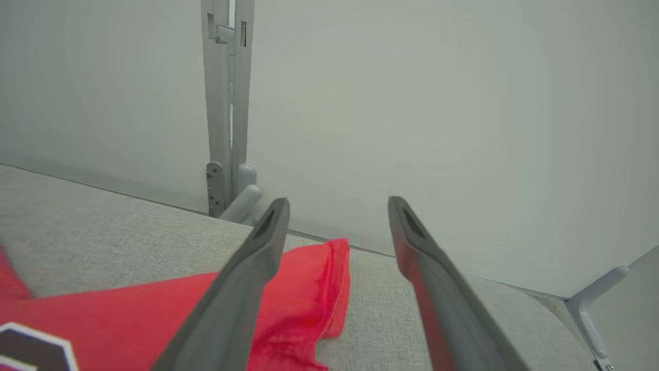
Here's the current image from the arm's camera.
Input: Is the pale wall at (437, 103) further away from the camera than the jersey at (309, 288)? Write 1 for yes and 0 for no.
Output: 1
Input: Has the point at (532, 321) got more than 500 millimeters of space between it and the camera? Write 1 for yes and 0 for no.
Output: 0
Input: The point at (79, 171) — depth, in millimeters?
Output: 538 millimeters
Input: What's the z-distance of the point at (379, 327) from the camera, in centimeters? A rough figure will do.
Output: 19 centimeters
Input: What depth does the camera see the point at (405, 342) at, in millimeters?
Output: 188 millimeters
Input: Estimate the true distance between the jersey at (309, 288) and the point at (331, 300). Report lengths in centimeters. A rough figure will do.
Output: 2 centimeters
